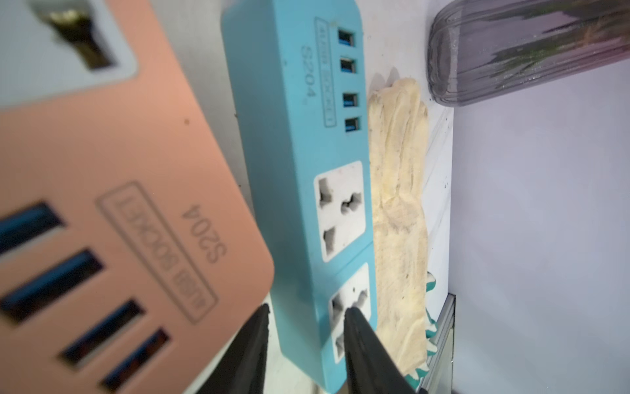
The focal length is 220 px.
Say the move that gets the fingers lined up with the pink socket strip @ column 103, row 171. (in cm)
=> 3.9cm to the left and 7.3cm up, roughly.
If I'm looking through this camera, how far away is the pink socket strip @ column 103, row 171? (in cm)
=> Its depth is about 4.1cm.
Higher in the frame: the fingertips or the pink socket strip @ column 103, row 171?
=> In the frame, the pink socket strip @ column 103, row 171 appears higher than the fingertips.
